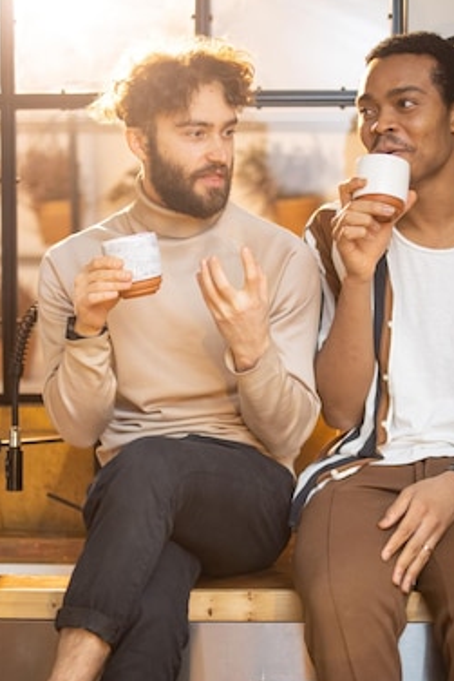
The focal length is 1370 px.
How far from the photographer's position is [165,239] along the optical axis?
8.55ft

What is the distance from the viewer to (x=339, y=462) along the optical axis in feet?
7.87

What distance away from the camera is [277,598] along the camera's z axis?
230 centimetres

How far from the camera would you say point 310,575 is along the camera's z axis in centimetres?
213

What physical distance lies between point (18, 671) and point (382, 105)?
1.20 metres

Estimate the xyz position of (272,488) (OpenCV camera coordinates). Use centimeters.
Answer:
(8, 25, 236)

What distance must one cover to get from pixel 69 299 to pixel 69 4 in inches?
37.3

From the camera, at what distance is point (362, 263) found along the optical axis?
2329 millimetres

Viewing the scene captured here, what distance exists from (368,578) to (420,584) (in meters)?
0.16

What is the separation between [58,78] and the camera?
3211 millimetres

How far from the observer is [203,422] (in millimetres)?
2475

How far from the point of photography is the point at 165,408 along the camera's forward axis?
250 cm

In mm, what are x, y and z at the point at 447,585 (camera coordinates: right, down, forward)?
(347, 385, 2137)

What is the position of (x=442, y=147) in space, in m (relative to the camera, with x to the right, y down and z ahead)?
(0.39, -0.35, 2.52)

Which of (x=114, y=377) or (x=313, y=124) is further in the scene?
(x=313, y=124)

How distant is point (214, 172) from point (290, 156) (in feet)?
2.03

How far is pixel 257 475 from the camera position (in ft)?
7.68

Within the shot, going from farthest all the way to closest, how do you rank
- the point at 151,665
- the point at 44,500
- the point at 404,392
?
the point at 44,500 > the point at 404,392 > the point at 151,665

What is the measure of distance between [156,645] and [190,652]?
0.26 metres

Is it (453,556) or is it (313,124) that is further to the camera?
(313,124)

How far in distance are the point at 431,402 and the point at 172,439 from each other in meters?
0.48

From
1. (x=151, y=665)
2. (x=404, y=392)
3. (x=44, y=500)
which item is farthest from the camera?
(x=44, y=500)

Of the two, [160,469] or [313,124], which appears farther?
[313,124]
